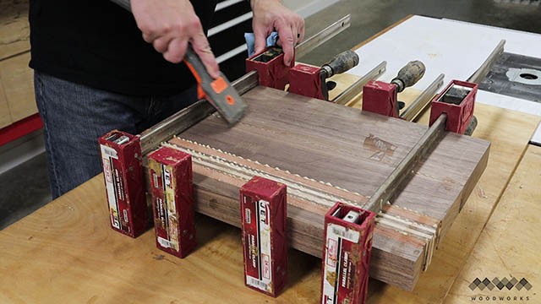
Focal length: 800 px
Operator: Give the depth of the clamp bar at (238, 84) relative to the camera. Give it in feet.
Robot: ~5.0ft.
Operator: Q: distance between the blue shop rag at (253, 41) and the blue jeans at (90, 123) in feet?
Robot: ~1.3ft.
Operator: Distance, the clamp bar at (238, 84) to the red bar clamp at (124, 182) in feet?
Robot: ~1.2ft.
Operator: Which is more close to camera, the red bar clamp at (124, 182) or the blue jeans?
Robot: The red bar clamp.
